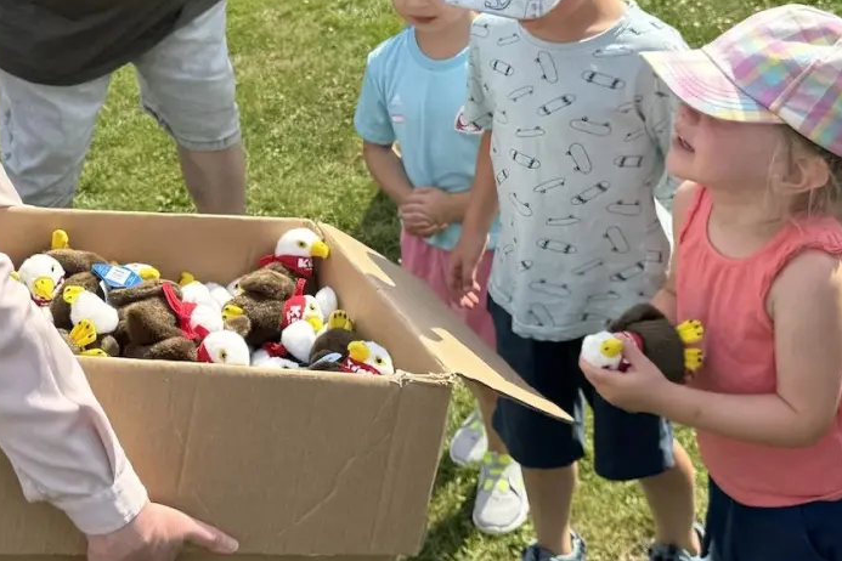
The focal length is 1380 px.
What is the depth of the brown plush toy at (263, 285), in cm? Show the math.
Edges: (234, 281), (300, 286)
Physical size ≈ 11.3 cm
Size in the image = √((300 − 234)² + (286 − 281)²) = 66 px
Depth = focal length × physical size / size in the image = 1380 × 11.3 / 66 = 236.3 cm
